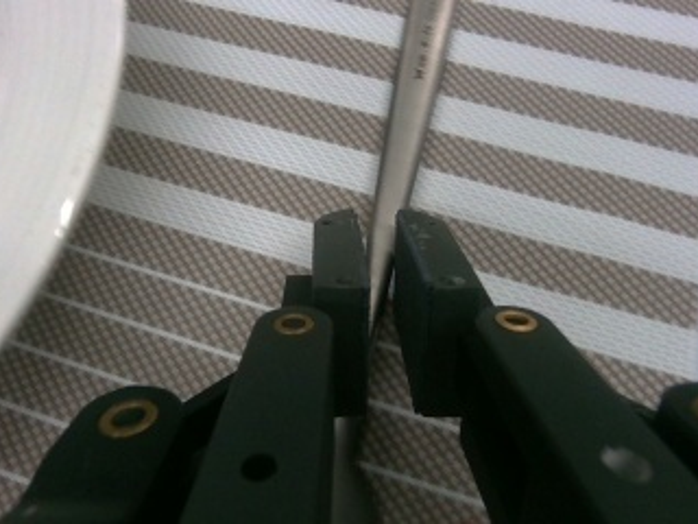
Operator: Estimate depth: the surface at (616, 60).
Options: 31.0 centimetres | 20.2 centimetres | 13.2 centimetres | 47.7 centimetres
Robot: 13.2 centimetres
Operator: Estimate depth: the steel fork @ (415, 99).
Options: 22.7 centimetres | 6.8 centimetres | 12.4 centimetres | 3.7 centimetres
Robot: 12.4 centimetres
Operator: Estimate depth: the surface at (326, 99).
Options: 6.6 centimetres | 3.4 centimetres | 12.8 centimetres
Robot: 12.8 centimetres
